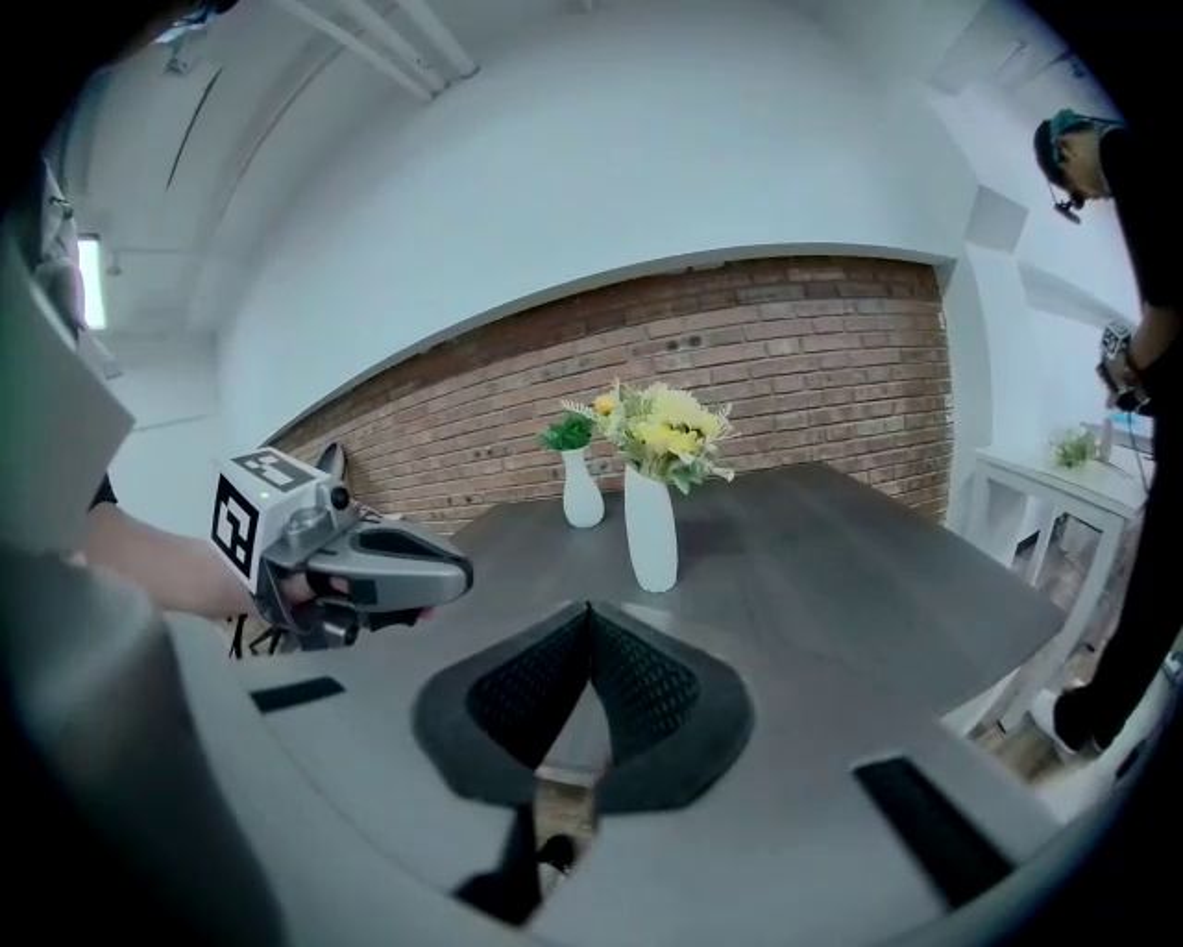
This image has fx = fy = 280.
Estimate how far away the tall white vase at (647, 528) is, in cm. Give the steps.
Real size ≈ 7.1 cm
Opposite edges: (627, 530), (675, 526)
Size in pixels = √((675 − 627)² + (530 − 526)²) = 48 px
Depth = focal length × real size / size in pixels = 280 × 7.1 / 48 = 41.4 cm
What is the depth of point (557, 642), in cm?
8.3
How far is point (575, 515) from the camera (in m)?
0.71
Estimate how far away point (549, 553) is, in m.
0.61
